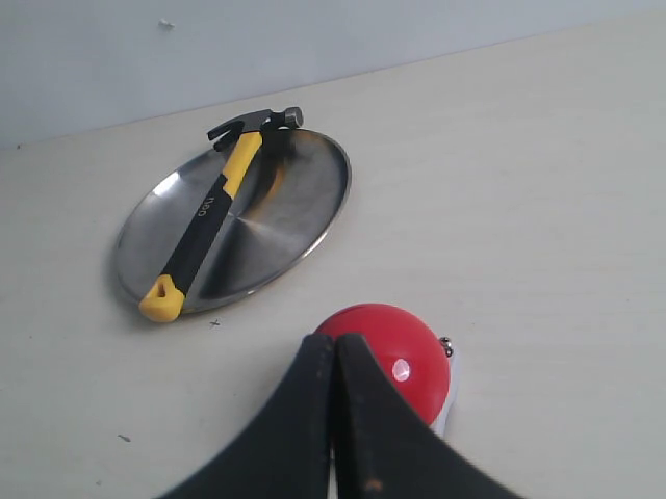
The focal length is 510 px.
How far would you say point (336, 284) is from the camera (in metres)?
0.41

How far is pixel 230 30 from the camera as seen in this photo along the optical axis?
63.0 cm

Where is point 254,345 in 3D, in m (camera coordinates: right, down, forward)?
(-0.060, 0.090, 0.398)

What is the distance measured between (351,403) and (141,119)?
760 millimetres

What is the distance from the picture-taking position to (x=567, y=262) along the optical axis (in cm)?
35.9

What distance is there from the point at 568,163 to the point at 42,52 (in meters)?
0.68

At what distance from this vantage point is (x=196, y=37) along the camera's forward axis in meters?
0.65

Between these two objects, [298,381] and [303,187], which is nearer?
[298,381]

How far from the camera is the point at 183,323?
0.44 meters

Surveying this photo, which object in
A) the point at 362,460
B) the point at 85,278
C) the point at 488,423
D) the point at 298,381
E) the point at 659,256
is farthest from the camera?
the point at 85,278

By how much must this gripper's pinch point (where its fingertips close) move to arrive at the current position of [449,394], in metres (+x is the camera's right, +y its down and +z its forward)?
(0.071, 0.068, 0.199)

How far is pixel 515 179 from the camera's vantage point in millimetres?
431

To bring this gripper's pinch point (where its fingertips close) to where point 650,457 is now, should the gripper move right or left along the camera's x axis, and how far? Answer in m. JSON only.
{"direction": "right", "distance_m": 0.161}

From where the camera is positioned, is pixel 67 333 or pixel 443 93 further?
pixel 443 93

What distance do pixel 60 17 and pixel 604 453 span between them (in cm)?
73.8

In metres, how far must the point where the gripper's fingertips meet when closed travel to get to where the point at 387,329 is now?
0.19

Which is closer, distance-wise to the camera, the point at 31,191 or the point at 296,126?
the point at 296,126

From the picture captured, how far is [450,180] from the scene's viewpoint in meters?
0.46

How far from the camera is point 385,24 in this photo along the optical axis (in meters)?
0.59

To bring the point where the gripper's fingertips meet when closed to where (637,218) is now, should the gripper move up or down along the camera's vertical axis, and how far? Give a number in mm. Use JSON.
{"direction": "up", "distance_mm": 41}

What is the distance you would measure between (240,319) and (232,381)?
5.5cm

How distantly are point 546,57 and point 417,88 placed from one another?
0.14 meters

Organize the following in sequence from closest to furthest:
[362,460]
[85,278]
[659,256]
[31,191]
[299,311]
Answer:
[362,460] → [659,256] → [299,311] → [85,278] → [31,191]

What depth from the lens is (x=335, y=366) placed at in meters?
0.10

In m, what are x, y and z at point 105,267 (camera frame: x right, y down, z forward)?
(-0.233, 0.039, 0.534)

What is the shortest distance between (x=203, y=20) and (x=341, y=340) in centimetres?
60.5

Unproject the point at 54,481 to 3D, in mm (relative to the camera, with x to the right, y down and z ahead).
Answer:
(-199, 182, 372)
